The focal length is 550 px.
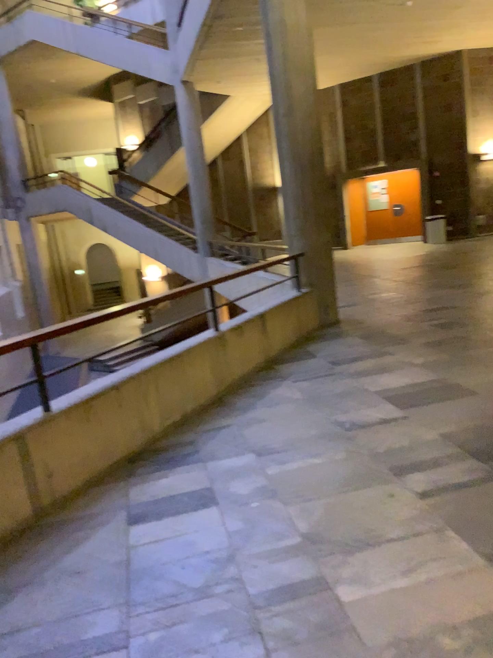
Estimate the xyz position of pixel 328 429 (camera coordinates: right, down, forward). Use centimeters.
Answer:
(53, 68, 344)

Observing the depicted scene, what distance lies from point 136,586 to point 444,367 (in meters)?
2.99

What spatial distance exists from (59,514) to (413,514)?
69.5 inches

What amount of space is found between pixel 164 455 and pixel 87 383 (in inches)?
25.5

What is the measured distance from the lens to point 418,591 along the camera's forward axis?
1947 mm

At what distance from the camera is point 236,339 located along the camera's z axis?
15.8 feet

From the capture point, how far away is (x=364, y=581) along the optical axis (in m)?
2.04

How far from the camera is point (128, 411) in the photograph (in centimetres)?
356

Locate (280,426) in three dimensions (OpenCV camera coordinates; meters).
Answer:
(0.23, 0.69, 3.57)

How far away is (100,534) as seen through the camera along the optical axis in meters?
2.58

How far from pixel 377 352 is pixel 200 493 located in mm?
2544

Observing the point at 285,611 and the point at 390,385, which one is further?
the point at 390,385

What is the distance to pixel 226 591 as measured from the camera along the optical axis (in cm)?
208

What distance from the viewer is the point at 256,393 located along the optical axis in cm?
427

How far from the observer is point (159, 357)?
3896mm

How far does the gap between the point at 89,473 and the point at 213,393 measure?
54.6 inches

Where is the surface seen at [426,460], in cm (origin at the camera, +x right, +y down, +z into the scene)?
(96, 73, 289)

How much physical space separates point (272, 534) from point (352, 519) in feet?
1.19

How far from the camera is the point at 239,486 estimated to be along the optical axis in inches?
113
